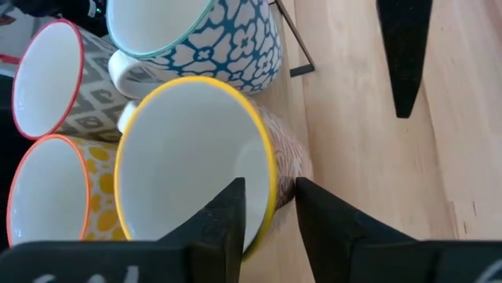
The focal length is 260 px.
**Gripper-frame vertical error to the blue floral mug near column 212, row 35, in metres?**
It's 0.061 m up.

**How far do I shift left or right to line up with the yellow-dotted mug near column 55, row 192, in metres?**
Estimate: 0.142 m left.

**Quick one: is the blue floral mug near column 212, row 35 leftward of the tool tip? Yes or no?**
yes

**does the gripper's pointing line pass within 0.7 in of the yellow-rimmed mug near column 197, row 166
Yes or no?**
no

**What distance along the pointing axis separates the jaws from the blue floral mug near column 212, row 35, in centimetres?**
4.3 cm.

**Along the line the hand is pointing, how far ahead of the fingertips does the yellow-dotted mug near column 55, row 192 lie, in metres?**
The yellow-dotted mug near column 55, row 192: 0.052 m.

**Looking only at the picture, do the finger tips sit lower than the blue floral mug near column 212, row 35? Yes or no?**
Yes.

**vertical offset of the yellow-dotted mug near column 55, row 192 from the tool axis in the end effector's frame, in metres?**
Go 0.036 m down.

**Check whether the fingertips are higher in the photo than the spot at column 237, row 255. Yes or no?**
Yes.

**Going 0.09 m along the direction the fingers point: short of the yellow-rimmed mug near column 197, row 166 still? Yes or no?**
no

